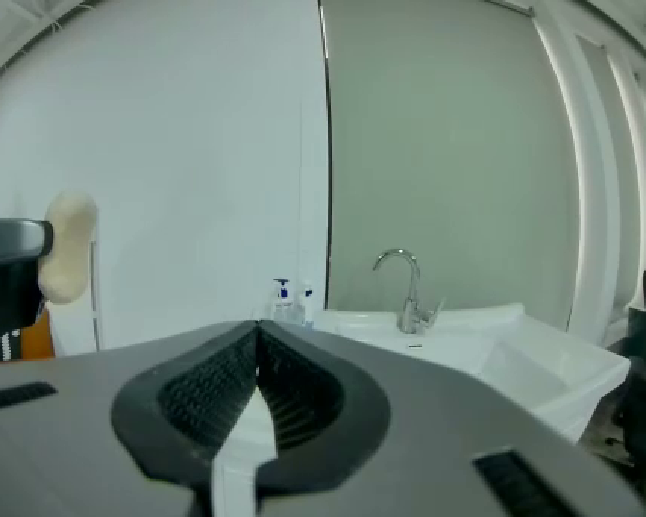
Question: Along the viewing direction, how far away is the spot at pixel (97,59)? [metres] A rough figure will do. Number only.
Answer: 0.56

Question: Find the faucet and give the pixel.
Answer: (408,314)

